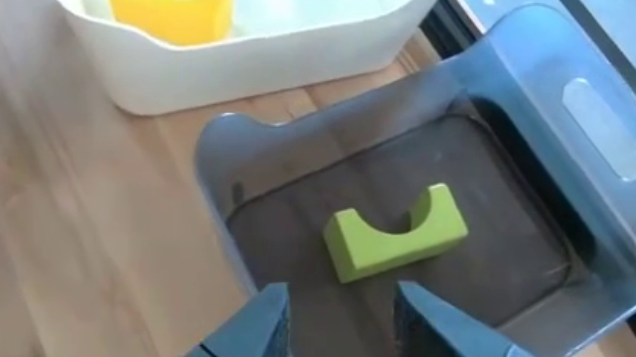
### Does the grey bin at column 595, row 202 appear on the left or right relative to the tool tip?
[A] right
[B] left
A

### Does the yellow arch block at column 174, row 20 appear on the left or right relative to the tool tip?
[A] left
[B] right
A

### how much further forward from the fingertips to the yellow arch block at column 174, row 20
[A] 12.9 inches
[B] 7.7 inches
B

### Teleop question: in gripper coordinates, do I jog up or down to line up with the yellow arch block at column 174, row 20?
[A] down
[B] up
B

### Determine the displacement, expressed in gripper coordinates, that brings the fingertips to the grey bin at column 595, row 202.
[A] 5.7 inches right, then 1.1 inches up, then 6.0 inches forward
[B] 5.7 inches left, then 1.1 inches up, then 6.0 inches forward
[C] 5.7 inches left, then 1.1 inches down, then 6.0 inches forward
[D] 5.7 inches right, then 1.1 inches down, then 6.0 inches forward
D

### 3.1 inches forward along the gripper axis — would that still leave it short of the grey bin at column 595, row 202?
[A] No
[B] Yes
B

